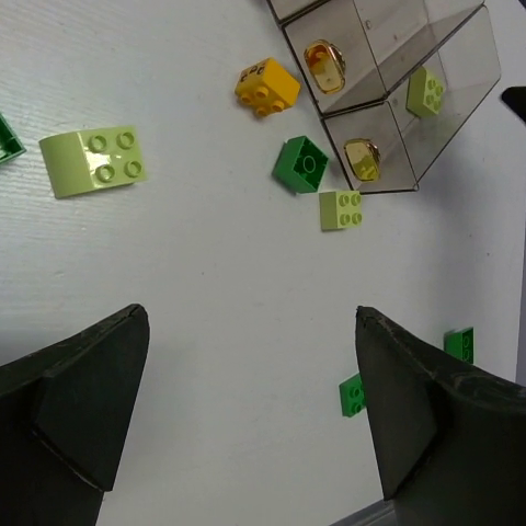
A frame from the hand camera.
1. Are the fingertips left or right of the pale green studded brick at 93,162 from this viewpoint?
Right.
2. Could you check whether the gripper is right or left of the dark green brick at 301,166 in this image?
Left.
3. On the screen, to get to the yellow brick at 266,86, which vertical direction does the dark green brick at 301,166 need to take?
Up.
